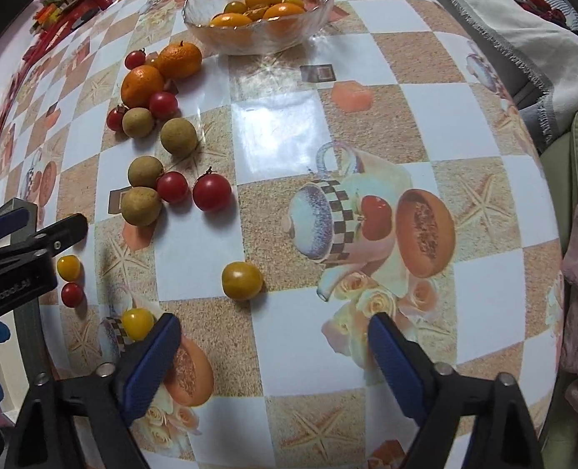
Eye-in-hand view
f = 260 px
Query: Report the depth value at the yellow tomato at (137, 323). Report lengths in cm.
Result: 13.0
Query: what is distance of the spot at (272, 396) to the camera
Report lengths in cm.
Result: 13.3
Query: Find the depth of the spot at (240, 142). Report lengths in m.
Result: 0.158
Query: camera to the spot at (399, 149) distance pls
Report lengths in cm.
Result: 14.7
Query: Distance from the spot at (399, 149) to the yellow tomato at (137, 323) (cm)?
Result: 19.7
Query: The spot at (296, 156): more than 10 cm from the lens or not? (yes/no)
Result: Yes.
